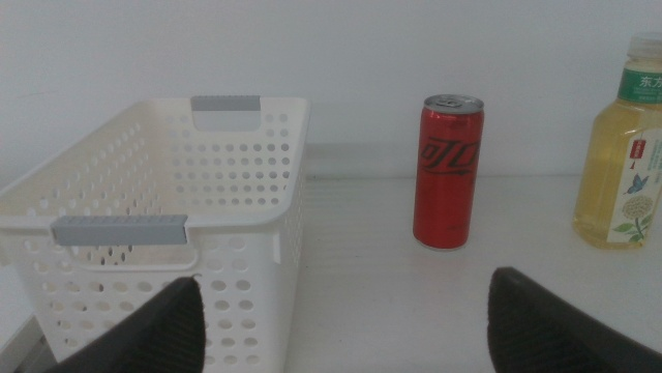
I want to know how far the bottle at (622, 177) is from the camera.
[1] 17.4 inches [2] 35.4 inches
Answer:
[1] 17.4 inches
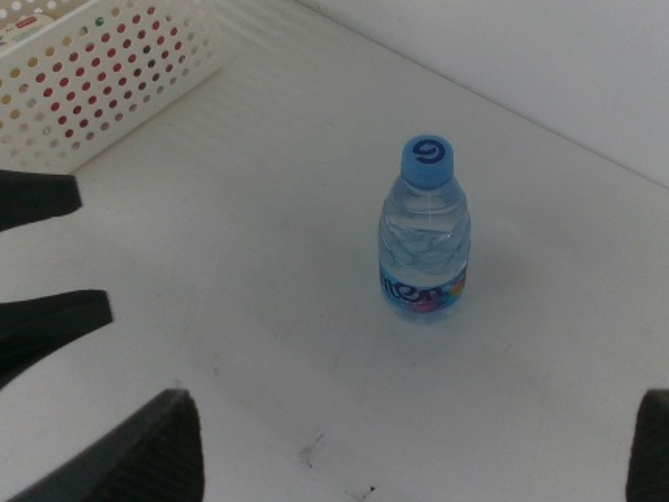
I want to know how far the bottle is from the camera.
[1] 17.5 inches [2] 9.1 inches [3] 4.7 inches
Answer:
[1] 17.5 inches
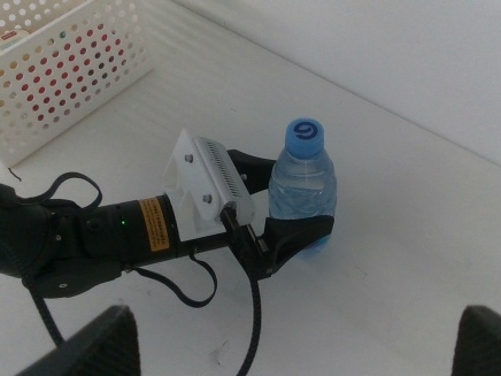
I want to know how far the bottle is from the camera.
[1] 17.8 inches [2] 8.7 inches [3] 36.6 inches
Answer:
[1] 17.8 inches
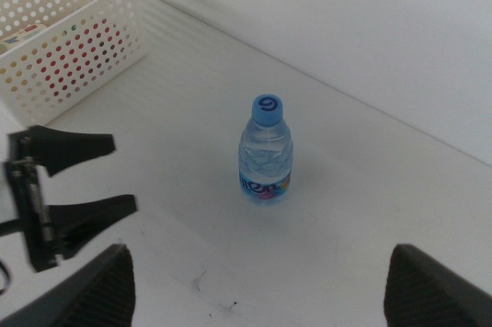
I want to know how far the bottle is from the camera.
[1] 17.8 inches [2] 8.3 inches
Answer:
[1] 17.8 inches
